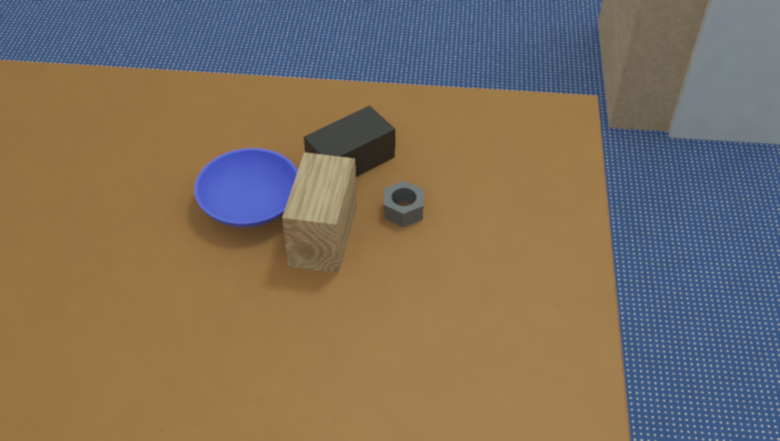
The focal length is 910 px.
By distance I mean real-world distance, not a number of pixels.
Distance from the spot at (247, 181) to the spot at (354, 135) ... 11.8 centimeters
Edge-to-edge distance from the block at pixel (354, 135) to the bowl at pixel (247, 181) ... 2.2 centimeters
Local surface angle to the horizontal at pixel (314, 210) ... 0°
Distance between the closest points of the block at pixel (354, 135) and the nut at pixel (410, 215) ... 4.6 centimeters
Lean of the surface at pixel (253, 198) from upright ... 90°
